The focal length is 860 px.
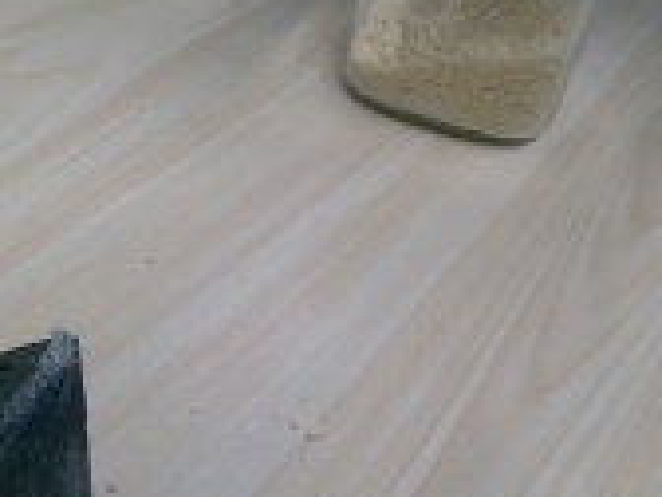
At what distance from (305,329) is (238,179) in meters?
0.057

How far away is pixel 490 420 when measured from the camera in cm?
19.8

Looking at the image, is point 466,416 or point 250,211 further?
point 250,211

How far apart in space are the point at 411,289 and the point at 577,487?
66 millimetres

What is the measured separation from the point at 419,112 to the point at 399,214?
45mm

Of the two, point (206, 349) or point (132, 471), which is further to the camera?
point (206, 349)

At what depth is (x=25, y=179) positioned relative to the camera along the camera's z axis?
23.0 cm

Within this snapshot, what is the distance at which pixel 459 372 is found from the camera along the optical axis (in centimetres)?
20.7

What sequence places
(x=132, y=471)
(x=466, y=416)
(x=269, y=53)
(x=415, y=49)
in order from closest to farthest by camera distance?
1. (x=132, y=471)
2. (x=466, y=416)
3. (x=415, y=49)
4. (x=269, y=53)

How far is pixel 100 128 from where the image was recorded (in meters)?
0.251

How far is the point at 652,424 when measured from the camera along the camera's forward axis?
0.206 m

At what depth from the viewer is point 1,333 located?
19.1 cm

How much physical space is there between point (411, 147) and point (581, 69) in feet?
0.316

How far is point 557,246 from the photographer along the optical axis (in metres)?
0.249

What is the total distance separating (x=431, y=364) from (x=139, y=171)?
0.319ft

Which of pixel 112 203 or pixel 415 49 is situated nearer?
pixel 112 203

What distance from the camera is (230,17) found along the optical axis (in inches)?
12.27

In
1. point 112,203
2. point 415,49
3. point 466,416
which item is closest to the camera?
point 466,416

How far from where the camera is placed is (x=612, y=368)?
0.217m

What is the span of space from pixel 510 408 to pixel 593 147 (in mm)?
122

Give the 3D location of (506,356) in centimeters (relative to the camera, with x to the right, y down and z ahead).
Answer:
(4.4, 2.7, 21.3)

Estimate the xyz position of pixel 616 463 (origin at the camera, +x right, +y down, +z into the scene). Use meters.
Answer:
(0.067, 0.050, 0.195)

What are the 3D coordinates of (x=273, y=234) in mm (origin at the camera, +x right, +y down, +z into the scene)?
(-15, -3, 231)
